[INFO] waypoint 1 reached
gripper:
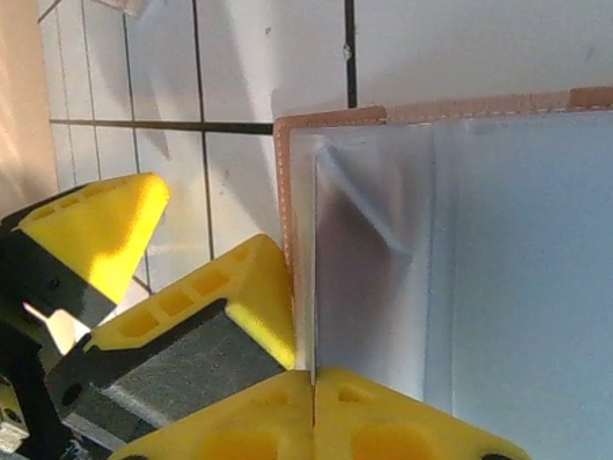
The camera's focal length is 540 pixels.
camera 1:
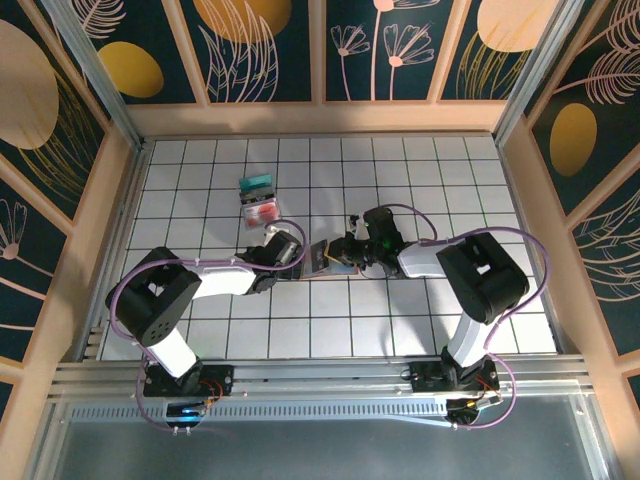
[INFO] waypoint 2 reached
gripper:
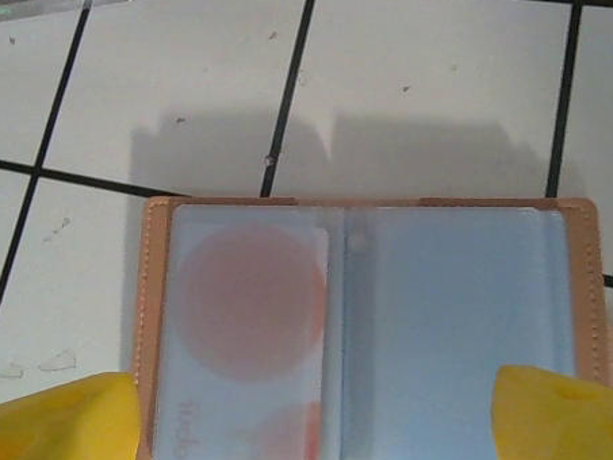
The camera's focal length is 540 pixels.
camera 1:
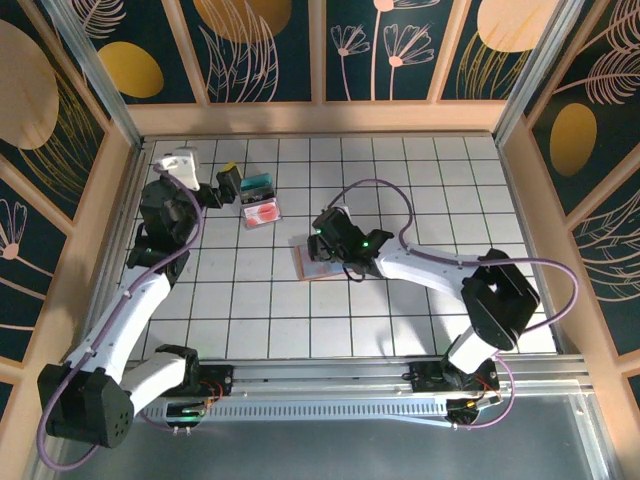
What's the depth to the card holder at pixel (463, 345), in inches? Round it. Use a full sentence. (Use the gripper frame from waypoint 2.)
Looking through the camera, the card holder at pixel (463, 345) is about 7 in away.
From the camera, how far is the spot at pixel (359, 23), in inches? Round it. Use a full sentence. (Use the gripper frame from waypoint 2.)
The depth at the spot at pixel (359, 23) is 8 in.
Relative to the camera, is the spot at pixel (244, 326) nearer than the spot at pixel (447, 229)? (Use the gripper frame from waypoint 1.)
No.
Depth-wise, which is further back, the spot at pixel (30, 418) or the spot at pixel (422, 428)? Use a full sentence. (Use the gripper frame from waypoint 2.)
Of the spot at pixel (30, 418) and the spot at pixel (422, 428), the one farther from the camera is the spot at pixel (422, 428).
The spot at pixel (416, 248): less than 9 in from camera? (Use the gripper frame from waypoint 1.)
Yes.
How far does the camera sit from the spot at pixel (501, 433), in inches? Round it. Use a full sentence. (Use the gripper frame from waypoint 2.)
The spot at pixel (501, 433) appears at a camera distance of 4 in.
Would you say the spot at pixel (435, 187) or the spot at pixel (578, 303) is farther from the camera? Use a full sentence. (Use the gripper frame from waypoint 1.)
Looking at the spot at pixel (435, 187) and the spot at pixel (578, 303), the one further back is the spot at pixel (435, 187).
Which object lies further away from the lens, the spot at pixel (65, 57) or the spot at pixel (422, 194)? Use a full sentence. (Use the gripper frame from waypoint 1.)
Of the spot at pixel (65, 57) and the spot at pixel (422, 194), the one farther from the camera is the spot at pixel (65, 57).
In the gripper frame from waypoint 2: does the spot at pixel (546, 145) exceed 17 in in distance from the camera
No.
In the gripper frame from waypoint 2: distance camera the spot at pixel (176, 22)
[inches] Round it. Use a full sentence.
In camera coordinates, the spot at pixel (176, 22) has a depth of 9 in.
